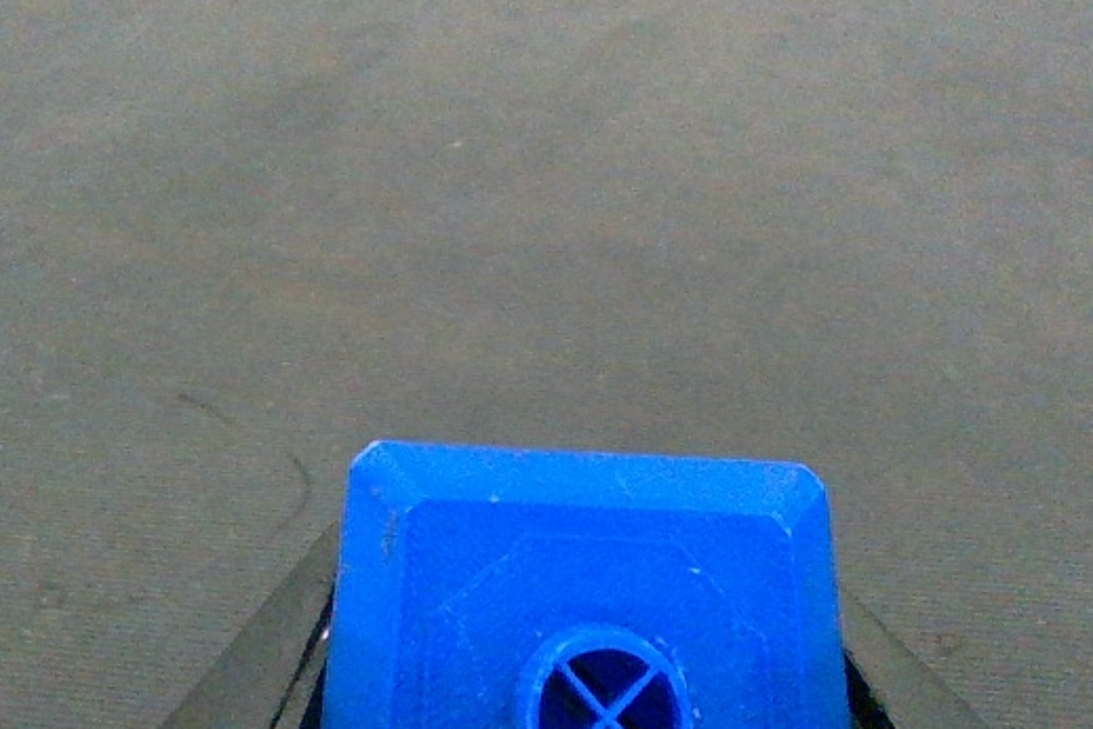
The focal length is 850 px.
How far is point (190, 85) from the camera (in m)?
0.640
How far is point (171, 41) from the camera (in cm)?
70.1
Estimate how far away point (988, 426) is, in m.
0.360
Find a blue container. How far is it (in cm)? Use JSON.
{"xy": [588, 639], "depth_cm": 6.8}
